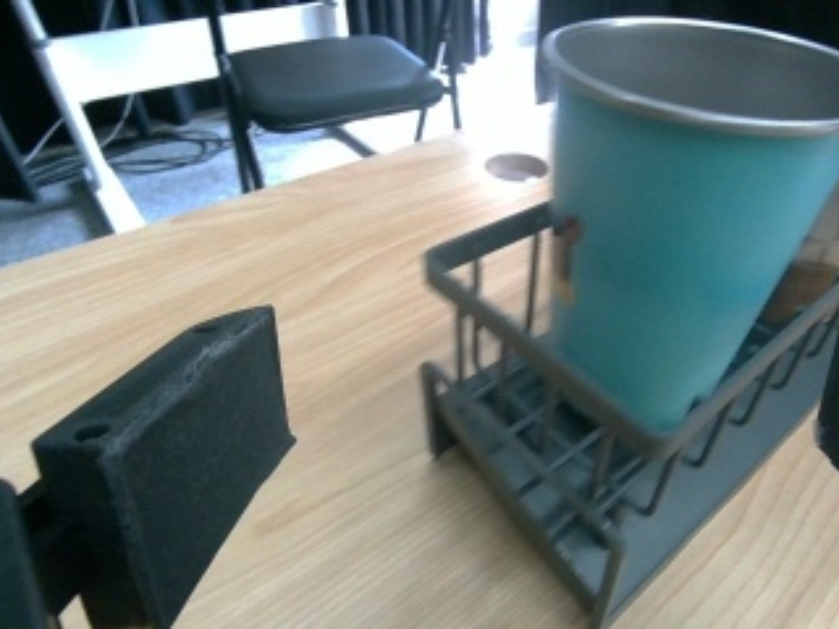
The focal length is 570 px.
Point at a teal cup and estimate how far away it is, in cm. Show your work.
Position in the image: (677, 260)
Endpoints: (556, 119), (786, 264)
Size in the image = √((786 - 556)² + (264 - 119)²) = 272 px
Physical size ≈ 7.1 cm
Depth = focal length × physical size / size in the image = 570 × 7.1 / 272 = 14.9 cm
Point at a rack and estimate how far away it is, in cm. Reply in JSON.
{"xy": [578, 499], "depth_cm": 15.6}
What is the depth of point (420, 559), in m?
0.20
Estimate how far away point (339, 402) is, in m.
0.26
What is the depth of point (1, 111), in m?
1.50
